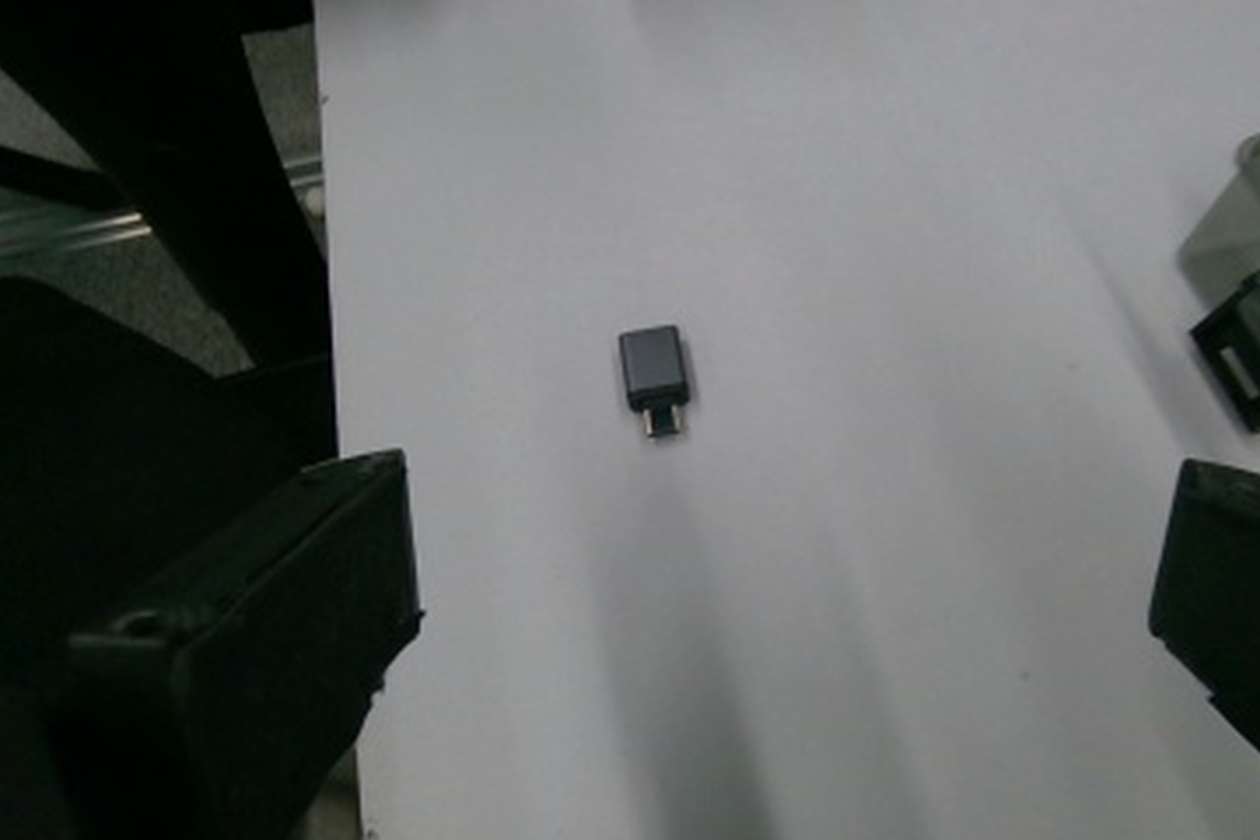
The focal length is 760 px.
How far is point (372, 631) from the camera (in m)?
0.08
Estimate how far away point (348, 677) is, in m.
0.07
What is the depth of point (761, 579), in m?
0.16
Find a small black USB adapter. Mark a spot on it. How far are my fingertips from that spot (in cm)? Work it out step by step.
Where the fingertips would meet: pixel (766, 464), depth ~ 11.2 cm
Small black USB adapter: pixel (659, 393), depth ~ 17.4 cm
Ahead = object depth - fingertip depth = 17.4 - 11.2 = 6.2 cm
Right of the fingertips ~ -1.9 cm
Down from the fingertips ~ -1.2 cm
Total distance = sqrt(ahead**2 + right**2 + down**2) = sqrt(6.2**2 + (-1.9)**2 + (-1.2)**2) = 6.6 cm
